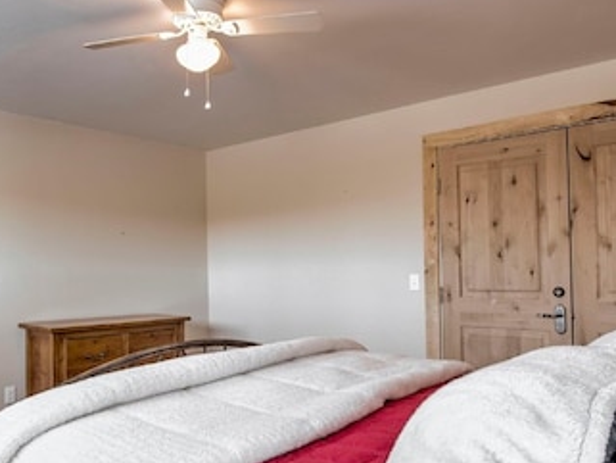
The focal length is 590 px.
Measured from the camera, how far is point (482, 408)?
38.3 inches

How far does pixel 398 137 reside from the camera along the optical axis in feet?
14.6

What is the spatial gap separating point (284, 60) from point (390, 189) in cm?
151

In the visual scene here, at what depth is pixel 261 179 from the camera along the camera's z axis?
17.1 ft

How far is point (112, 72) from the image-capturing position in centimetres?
328

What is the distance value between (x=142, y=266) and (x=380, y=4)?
3083 millimetres

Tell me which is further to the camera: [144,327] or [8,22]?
[144,327]

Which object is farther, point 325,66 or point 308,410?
point 325,66

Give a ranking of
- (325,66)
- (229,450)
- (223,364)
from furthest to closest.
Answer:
(325,66), (223,364), (229,450)

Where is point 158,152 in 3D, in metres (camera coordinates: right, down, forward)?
(-1.35, -0.71, 5.14)

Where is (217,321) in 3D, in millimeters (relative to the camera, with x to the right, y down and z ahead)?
(-864, 854, 5440)

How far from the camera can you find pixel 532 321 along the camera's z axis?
3.93 metres

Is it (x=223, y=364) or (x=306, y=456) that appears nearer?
(x=306, y=456)

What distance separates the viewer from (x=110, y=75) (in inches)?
132

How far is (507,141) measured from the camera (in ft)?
13.3

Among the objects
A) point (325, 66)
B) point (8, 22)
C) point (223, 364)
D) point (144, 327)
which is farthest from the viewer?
point (144, 327)

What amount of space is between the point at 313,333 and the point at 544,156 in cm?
207

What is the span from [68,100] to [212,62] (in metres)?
1.77

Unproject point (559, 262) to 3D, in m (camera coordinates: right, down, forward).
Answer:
(1.47, 0.20, 3.86)

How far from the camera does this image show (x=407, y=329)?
14.3 ft

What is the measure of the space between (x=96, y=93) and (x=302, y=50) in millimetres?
1387

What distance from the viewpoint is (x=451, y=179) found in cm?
423

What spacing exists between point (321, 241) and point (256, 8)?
247cm
